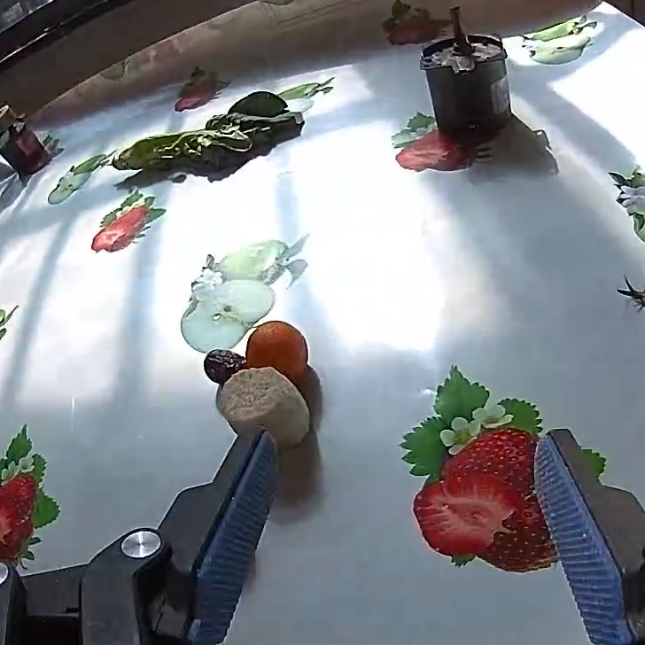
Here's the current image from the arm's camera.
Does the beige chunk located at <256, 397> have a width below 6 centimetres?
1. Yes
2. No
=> 1
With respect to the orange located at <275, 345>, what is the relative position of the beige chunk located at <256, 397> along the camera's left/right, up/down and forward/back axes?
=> left 0.4 centimetres, down 2.0 centimetres, back 2.3 centimetres
